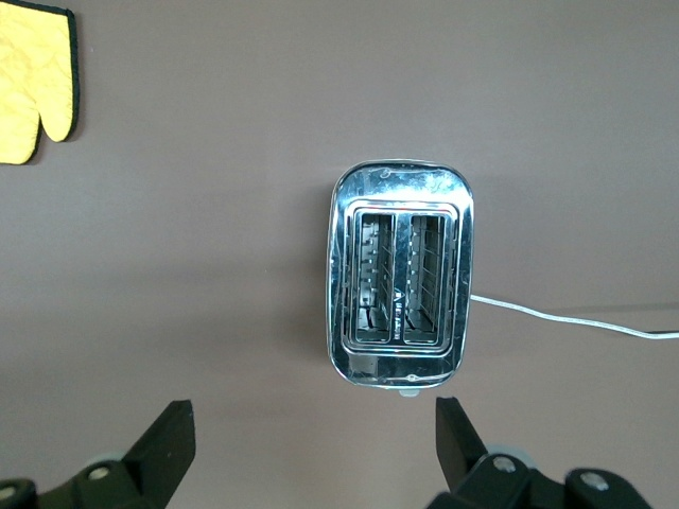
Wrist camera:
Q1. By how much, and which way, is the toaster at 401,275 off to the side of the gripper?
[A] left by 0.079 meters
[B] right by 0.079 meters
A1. [B]

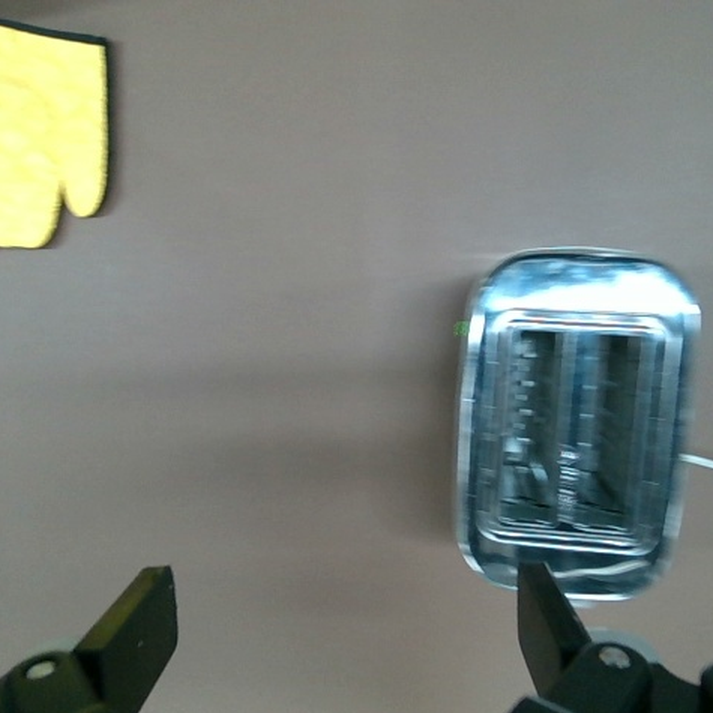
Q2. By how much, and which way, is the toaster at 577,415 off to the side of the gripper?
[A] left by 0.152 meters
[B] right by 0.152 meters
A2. [B]

